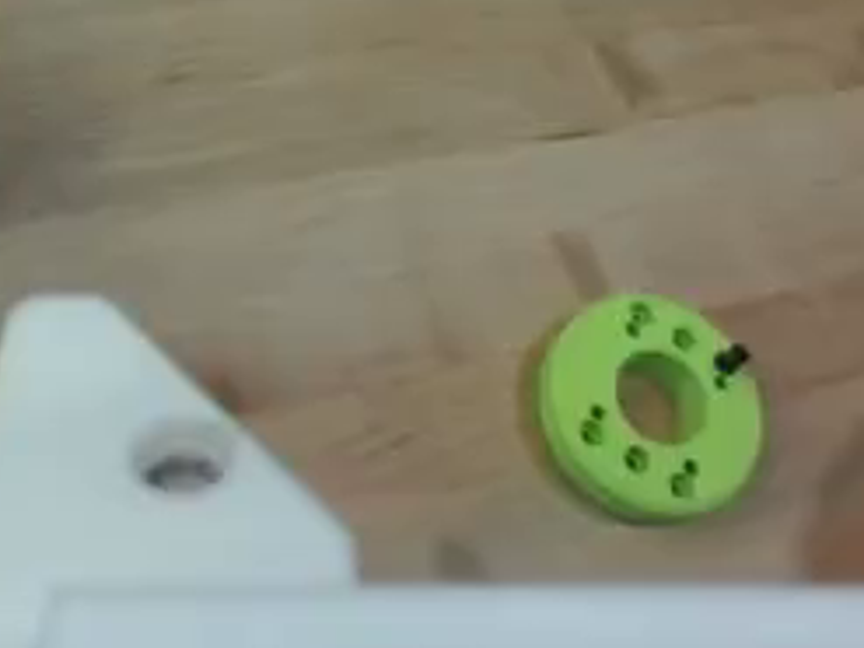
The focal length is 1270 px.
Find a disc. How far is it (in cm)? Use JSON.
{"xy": [655, 481], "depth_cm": 47.2}
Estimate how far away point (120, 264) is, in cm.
48.4
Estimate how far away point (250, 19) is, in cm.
55.8
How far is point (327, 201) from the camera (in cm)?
52.1
